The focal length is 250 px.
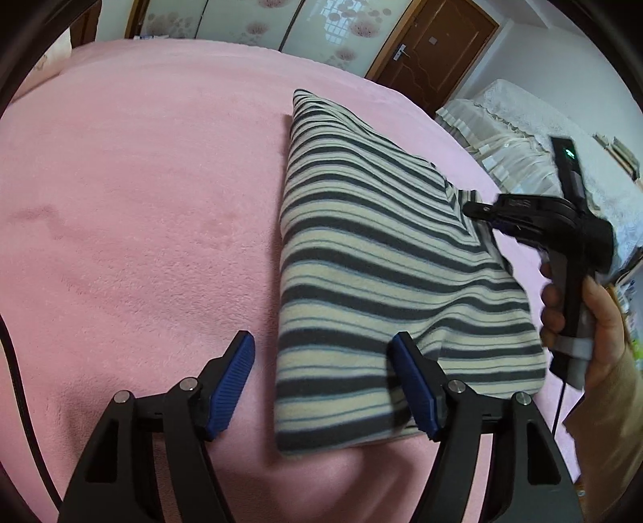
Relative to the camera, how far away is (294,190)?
14.4 centimetres

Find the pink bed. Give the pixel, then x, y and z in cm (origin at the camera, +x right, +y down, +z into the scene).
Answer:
(140, 200), at (-12.0, -4.8, 12.9)

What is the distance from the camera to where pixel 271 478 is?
0.08 metres

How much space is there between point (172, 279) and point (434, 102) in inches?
122.90

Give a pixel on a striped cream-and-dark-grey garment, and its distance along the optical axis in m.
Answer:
(382, 257), 0.130 m

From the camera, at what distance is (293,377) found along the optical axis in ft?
0.28

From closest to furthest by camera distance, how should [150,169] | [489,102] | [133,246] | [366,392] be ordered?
[366,392] < [133,246] < [150,169] < [489,102]

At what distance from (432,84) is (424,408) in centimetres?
307.0

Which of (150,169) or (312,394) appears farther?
(150,169)

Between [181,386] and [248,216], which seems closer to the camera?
[181,386]

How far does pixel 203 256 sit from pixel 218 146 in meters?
0.12

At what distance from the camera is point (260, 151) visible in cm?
20.6

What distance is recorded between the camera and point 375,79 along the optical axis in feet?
6.43

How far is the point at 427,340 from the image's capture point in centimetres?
12.5

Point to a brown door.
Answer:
(434,48)

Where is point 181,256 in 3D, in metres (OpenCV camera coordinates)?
(-0.077, -0.009, 0.123)

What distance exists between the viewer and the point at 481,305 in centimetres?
16.0

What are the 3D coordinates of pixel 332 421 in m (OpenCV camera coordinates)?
(0.005, 0.055, 0.080)

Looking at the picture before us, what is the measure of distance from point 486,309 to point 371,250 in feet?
0.37

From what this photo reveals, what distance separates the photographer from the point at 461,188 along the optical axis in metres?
0.41
